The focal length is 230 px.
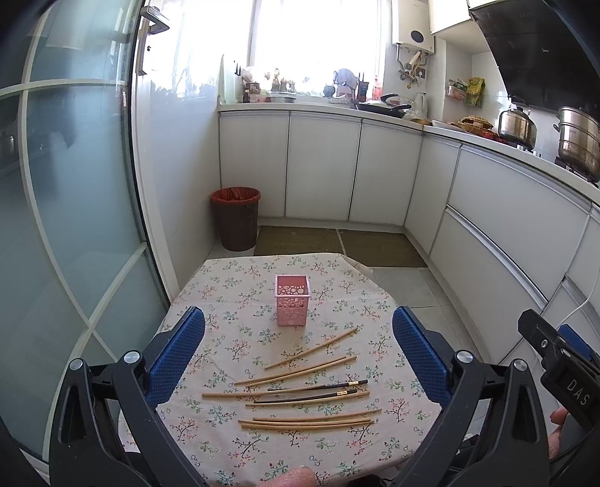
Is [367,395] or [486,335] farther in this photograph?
[486,335]

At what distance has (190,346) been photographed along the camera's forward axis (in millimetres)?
94

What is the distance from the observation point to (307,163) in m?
1.27

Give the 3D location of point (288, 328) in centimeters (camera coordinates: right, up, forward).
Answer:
(-2.7, -19.6, 52.3)

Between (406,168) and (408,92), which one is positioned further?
(408,92)

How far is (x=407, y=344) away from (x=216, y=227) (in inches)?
52.67

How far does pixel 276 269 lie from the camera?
2.301 feet

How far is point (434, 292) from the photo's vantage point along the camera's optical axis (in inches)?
40.64

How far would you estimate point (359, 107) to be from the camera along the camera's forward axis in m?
1.31

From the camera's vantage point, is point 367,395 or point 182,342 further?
point 367,395

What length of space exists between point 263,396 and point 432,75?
2172 millimetres

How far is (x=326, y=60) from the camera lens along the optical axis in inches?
56.01

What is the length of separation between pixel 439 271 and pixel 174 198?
4.180 feet

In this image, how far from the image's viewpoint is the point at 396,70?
134.4cm

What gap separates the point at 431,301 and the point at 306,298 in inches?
31.91

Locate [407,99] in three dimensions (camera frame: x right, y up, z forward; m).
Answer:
(0.837, 1.146, 1.413)

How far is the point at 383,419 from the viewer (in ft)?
1.06
